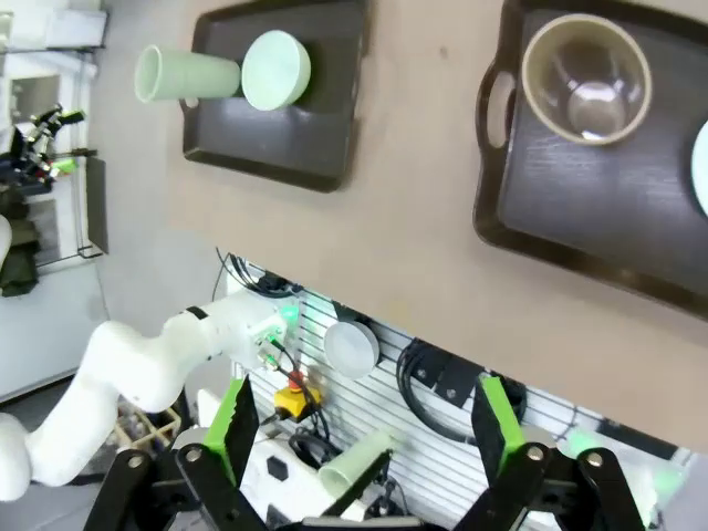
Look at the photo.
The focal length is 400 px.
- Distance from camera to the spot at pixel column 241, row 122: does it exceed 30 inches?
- Nope.
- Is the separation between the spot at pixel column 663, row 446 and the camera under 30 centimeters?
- Nope.
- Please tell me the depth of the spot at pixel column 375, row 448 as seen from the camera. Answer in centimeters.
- 75.9 centimeters.
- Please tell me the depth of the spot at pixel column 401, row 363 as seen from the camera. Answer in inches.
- 28.3 inches.
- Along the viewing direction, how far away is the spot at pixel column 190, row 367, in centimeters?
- 69.6 centimeters.
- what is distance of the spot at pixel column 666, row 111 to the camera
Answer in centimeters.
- 28.3 centimeters.
